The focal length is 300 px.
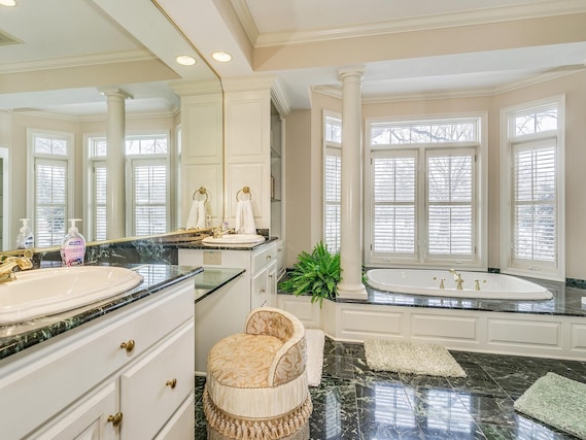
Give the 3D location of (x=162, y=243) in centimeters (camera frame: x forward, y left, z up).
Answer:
(213, 94, -17)

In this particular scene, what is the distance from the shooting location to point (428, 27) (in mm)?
2606

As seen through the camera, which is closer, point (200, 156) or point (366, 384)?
point (366, 384)

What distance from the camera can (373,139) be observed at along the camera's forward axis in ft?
14.1

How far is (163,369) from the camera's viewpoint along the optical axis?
1068 millimetres

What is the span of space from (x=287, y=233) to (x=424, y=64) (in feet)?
7.72

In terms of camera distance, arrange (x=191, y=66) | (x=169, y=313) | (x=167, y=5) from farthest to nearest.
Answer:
1. (x=191, y=66)
2. (x=167, y=5)
3. (x=169, y=313)

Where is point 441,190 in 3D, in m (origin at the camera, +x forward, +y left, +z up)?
(4.15, -1.97, 0.40)

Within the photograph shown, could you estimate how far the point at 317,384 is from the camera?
2122 millimetres

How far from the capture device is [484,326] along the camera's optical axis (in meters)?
2.66

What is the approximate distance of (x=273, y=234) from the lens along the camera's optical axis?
12.2 feet

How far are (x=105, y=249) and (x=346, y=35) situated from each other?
101 inches

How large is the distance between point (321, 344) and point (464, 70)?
2824 millimetres

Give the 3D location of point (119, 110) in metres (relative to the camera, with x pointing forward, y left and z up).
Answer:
(1.68, 0.99, 0.62)

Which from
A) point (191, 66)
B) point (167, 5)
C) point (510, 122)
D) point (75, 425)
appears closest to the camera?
point (75, 425)

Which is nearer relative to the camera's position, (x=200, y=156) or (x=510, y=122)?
(x=200, y=156)

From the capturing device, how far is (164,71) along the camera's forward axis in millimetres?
2164

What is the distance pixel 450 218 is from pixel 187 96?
11.7ft

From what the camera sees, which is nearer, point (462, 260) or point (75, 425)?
point (75, 425)

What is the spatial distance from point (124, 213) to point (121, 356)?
1090mm

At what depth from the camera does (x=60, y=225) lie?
1.32 m

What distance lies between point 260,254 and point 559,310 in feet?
8.27

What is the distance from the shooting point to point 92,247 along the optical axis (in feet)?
5.03
